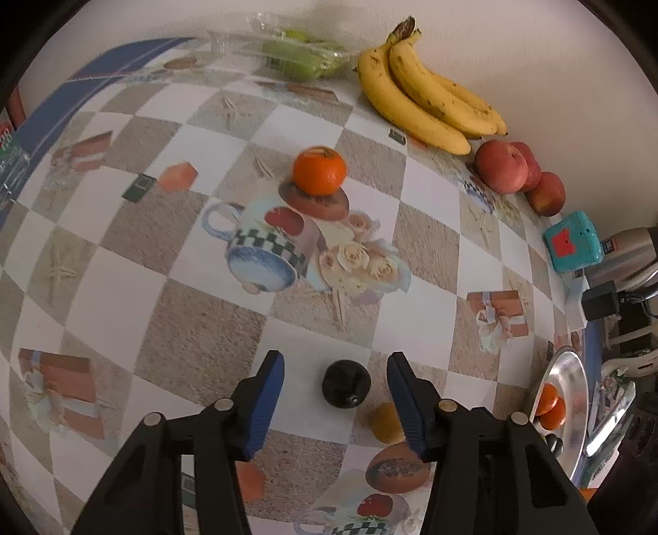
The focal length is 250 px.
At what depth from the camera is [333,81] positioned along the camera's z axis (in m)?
0.240

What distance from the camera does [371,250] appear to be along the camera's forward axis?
0.176 metres

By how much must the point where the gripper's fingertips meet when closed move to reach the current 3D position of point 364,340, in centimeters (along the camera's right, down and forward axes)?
(2.0, -0.3, 2.5)

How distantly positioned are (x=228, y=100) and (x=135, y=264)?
0.174m

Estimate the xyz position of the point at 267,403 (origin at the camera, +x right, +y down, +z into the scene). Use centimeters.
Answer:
(-2.5, 4.3, 8.7)

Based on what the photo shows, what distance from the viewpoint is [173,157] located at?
14.8 cm

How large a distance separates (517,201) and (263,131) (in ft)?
1.176

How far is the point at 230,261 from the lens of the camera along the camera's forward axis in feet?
0.471

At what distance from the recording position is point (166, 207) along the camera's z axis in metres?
0.138

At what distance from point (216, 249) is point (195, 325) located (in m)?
0.048

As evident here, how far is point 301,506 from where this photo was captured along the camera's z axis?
4.34 inches

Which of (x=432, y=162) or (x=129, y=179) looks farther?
(x=432, y=162)

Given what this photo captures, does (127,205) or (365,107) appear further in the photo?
(365,107)

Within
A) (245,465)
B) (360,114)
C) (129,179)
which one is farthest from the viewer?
(360,114)

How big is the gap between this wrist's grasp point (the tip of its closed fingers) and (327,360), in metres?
0.017

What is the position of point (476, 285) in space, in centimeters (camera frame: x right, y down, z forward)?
(12.9, -0.4, 20.2)

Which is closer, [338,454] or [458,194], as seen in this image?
[338,454]

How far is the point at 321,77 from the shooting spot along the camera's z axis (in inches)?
9.08

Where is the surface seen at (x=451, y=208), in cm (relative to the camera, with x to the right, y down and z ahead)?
(11.5, -7.9, 21.8)

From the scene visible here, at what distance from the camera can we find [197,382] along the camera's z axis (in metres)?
0.118

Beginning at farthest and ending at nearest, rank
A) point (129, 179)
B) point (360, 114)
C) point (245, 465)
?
point (360, 114)
point (129, 179)
point (245, 465)

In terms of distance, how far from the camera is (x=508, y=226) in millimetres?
252

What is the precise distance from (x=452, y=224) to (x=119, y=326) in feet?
0.891

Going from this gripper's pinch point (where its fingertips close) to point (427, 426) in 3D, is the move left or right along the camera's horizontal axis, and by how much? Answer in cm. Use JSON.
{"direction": "right", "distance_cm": 3.1}

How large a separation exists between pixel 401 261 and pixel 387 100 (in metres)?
0.185

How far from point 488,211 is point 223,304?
11.18 inches

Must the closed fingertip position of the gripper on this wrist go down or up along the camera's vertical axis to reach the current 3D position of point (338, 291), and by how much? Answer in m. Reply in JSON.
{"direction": "up", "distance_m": 0.034}
